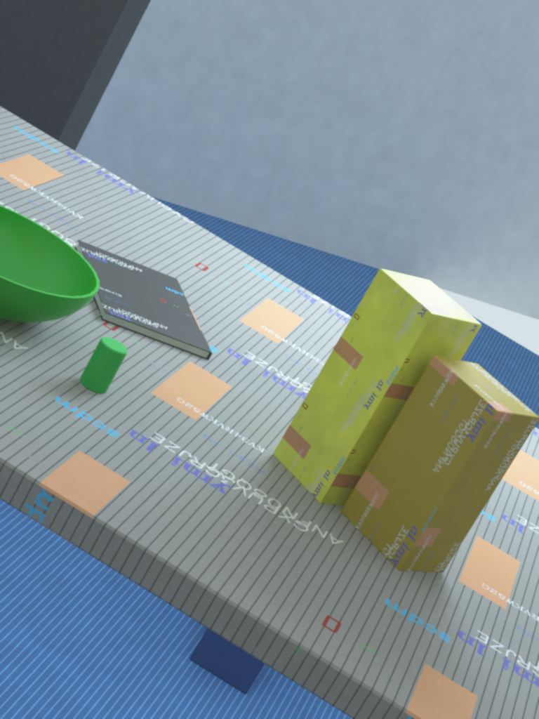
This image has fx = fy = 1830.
**distance the spot at pixel <32, 222> and the book at <144, 301>
a) 0.23 meters
b) 0.33 meters
c) 0.47 meters
d) 0.16 meters**
d

**How far is the cylinder at <103, 365> from the box at <370, 381>?
a) 0.24 meters
b) 0.10 meters
c) 0.07 meters
d) 0.15 meters**
a

**depth of the box at <370, 381>
a) 4.17 meters
b) 1.62 meters
c) 6.69 meters
d) 2.60 meters**
b

**What distance is the book at <144, 301> from the camera at?
a) 1.85 meters
b) 3.66 meters**
a

